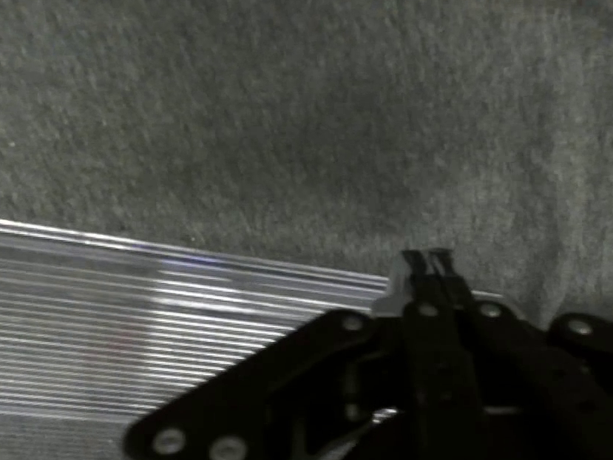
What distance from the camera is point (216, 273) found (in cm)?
19.5

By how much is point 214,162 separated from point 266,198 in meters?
0.021

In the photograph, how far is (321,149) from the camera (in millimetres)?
178

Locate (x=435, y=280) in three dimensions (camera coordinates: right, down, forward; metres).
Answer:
(0.035, 0.014, 0.144)

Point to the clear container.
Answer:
(45, 330)

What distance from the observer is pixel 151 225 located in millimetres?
185

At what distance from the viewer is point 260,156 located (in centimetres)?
17.8

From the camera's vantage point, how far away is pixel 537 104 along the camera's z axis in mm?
177

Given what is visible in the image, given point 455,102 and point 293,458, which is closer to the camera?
point 293,458

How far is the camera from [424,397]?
0.089 meters

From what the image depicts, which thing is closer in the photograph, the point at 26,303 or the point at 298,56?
the point at 298,56

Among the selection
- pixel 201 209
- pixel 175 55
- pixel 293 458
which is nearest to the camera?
pixel 293 458

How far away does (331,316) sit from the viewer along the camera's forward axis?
4.78 inches

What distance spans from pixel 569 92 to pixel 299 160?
0.303ft

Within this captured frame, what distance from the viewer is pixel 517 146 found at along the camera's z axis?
184 millimetres

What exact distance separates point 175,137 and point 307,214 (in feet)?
0.164

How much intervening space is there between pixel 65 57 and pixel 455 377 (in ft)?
0.453

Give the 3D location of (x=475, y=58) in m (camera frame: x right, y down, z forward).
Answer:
(0.053, -0.054, 0.168)
